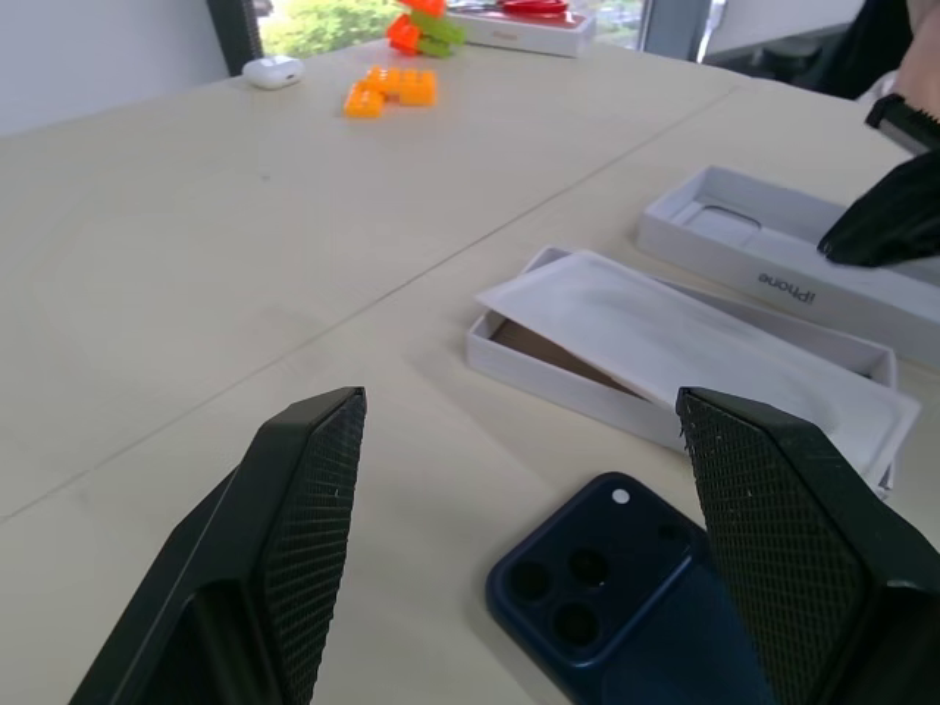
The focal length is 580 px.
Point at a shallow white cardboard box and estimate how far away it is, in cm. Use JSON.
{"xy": [589, 397], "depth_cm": 24.7}
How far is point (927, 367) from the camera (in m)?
0.280
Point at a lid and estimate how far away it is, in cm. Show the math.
Location: (661, 341)
Endpoints: (517, 278), (894, 453)
Apparent size = √((894 - 517)² + (453 - 278)²) = 416 px
Real size ≈ 16.9 cm
Depth = focal length × real size / apparent size = 580 × 16.9 / 416 = 23.6 cm
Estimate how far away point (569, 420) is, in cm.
24.7
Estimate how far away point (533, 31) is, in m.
0.651
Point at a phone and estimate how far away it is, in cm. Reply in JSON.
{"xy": [611, 595], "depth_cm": 18.2}
